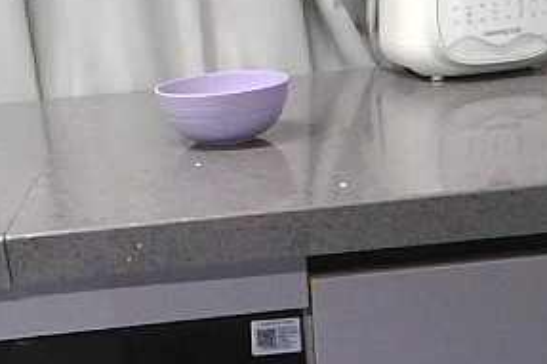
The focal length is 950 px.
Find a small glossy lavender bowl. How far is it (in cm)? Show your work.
Pixel: (229, 107)
Opposite edges: (164, 107), (283, 107)
Size in the image = 283 - 164 = 119 px
Physical size ≈ 11.4 cm
Distance from the camera = focal length × physical size / size in the image = 950 × 11.4 / 119 = 91.0 cm
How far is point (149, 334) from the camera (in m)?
0.76
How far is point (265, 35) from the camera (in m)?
1.33
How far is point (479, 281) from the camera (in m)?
0.75
